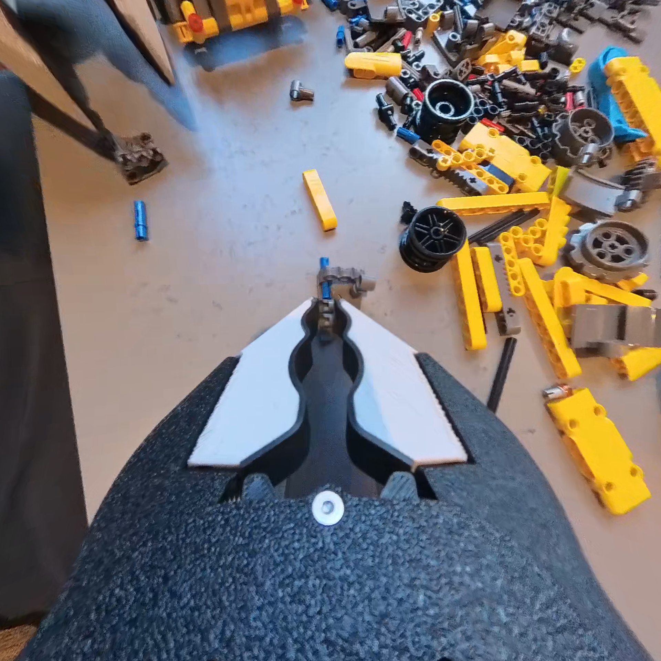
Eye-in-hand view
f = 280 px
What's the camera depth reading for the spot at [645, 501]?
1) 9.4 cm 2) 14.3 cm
2) 14.3 cm
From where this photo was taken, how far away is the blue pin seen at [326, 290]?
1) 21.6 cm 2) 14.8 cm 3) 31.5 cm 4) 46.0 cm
2) 14.8 cm
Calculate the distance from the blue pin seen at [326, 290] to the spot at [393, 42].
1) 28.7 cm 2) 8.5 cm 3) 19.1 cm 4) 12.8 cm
3) 19.1 cm
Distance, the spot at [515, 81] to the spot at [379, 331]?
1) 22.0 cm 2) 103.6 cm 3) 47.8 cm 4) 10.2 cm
1) 22.0 cm
